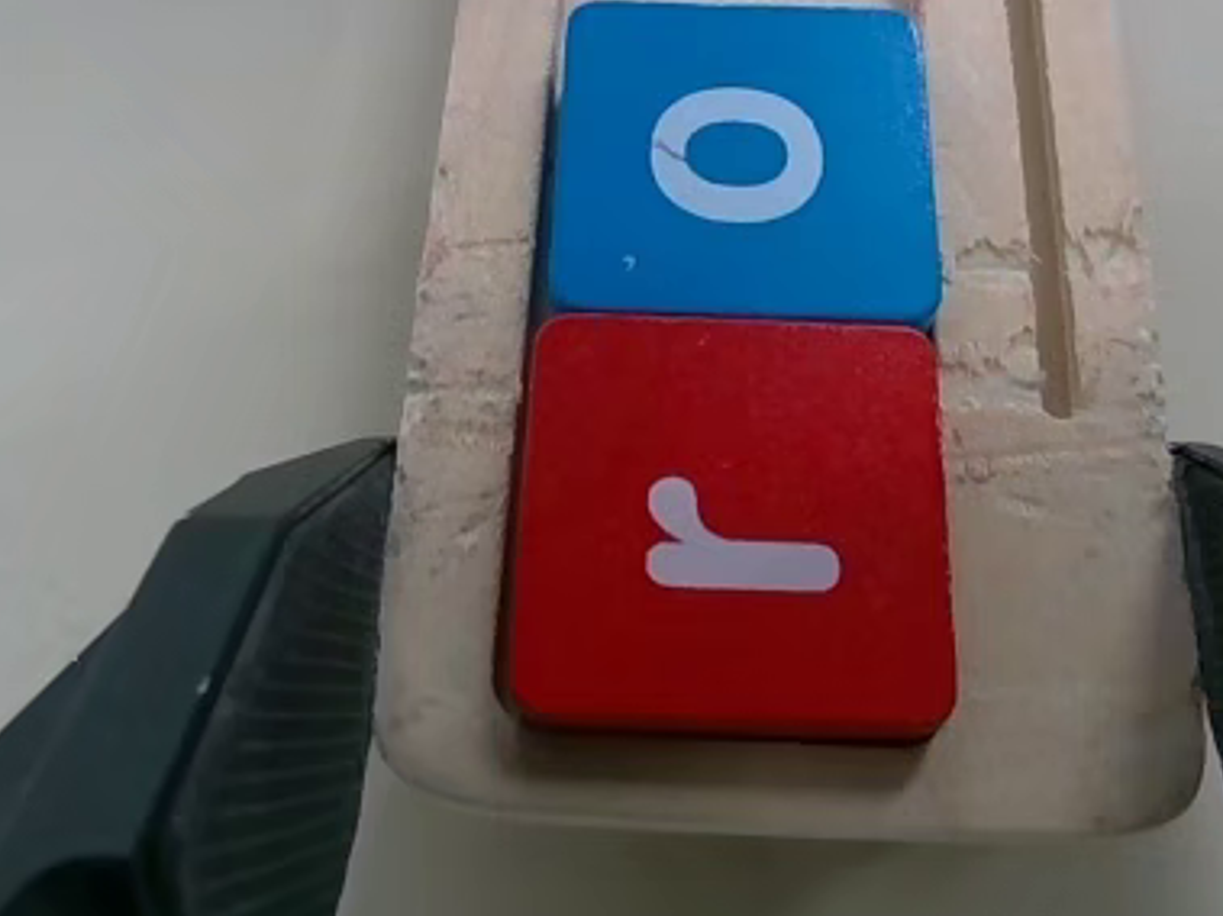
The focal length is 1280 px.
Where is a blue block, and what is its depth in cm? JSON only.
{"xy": [743, 162], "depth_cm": 10.5}
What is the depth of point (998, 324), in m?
0.107
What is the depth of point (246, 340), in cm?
13.0
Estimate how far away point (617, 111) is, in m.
0.106
